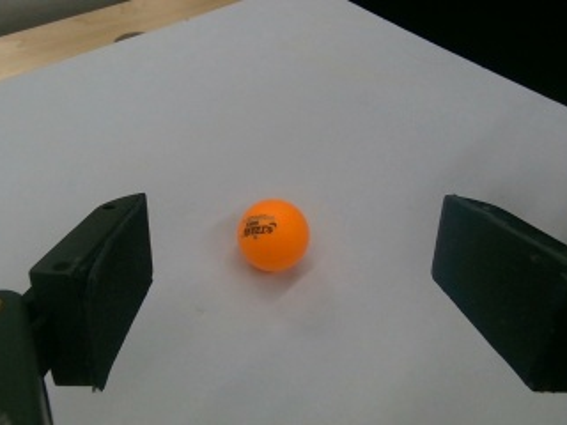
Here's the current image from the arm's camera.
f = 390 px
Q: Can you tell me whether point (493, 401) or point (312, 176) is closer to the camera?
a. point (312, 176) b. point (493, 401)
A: b
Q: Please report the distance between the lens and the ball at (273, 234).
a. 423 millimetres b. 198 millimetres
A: b
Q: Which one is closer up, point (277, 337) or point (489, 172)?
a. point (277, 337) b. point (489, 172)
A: a
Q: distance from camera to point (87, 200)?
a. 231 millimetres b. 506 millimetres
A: a
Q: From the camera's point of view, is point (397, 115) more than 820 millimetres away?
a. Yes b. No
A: b
